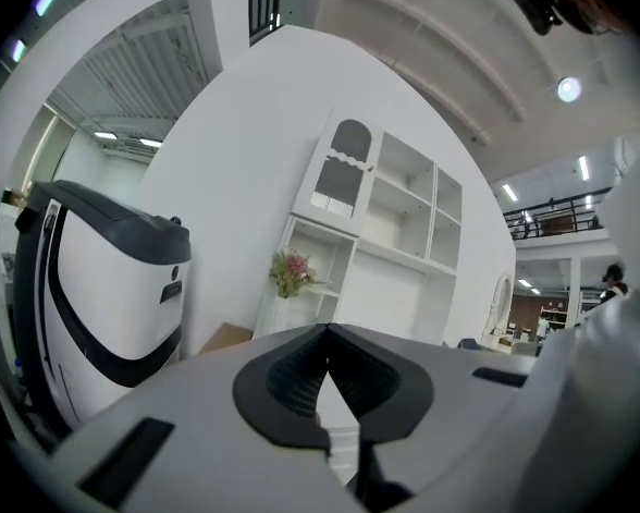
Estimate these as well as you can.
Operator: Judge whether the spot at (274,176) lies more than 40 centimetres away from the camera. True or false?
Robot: True
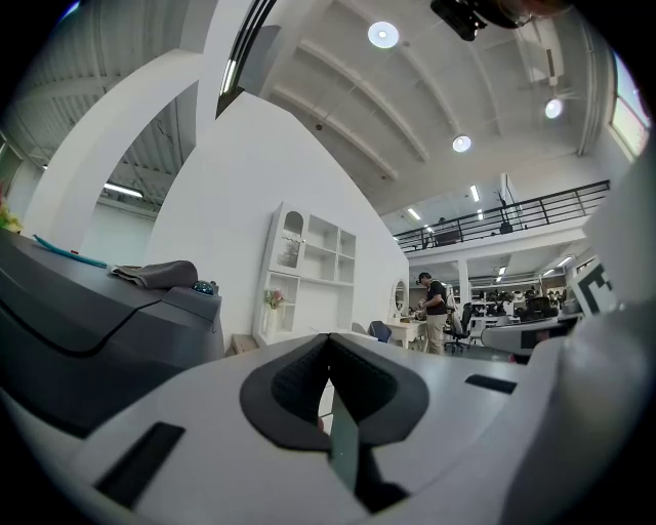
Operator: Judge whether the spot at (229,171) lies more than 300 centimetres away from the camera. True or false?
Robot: False
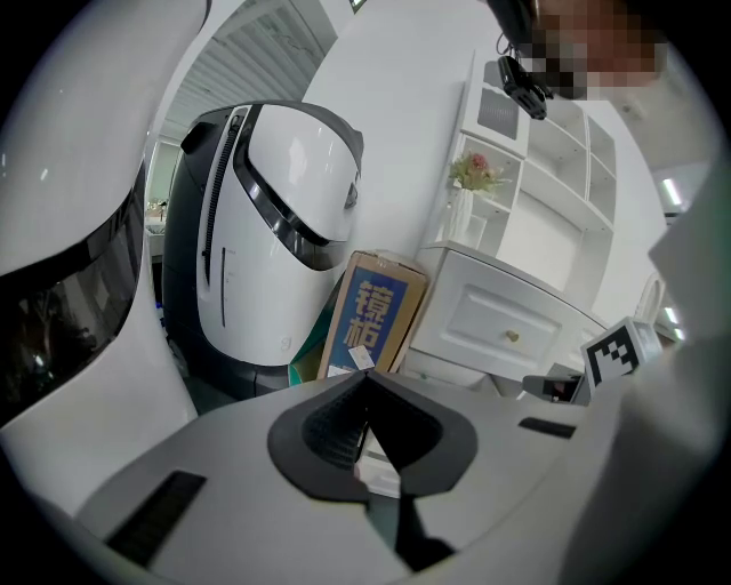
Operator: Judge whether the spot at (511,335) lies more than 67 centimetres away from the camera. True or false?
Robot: False
